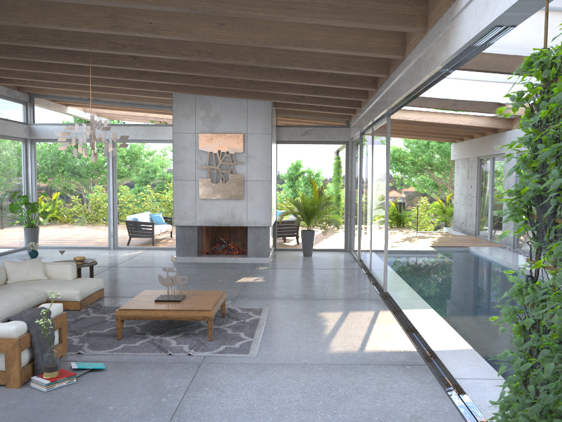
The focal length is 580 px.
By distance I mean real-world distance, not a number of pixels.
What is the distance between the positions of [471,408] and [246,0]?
4003 millimetres

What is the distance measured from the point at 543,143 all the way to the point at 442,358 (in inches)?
137

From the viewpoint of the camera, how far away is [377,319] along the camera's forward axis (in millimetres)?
7221

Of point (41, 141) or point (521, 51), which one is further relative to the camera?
point (41, 141)

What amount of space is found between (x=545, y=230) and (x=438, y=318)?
4837 millimetres

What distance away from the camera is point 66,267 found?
8.30m

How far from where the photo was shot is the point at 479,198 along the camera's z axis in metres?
17.6

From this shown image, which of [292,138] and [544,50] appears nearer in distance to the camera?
[544,50]

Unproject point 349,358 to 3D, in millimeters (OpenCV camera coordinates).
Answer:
(673, 1450, 5613)

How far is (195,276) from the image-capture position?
1030cm

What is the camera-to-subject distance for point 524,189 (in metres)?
2.60

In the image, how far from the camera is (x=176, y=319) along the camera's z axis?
243 inches

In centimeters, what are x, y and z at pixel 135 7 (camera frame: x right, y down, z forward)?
(-136, -191, 549)

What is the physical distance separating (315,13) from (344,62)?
2397mm

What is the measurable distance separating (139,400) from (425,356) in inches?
109

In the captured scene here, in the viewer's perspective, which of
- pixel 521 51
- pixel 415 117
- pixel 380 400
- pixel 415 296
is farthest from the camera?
pixel 415 117

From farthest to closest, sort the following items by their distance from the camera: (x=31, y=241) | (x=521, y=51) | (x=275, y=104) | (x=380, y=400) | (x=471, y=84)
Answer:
(x=31, y=241), (x=275, y=104), (x=471, y=84), (x=521, y=51), (x=380, y=400)

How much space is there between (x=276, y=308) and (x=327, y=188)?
261 inches

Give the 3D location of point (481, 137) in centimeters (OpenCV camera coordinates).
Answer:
(606, -222, 1727)

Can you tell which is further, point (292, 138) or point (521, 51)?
point (292, 138)

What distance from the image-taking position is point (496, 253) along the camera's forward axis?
13693 mm

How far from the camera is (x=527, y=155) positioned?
8.76 feet

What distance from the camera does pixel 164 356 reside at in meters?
5.69
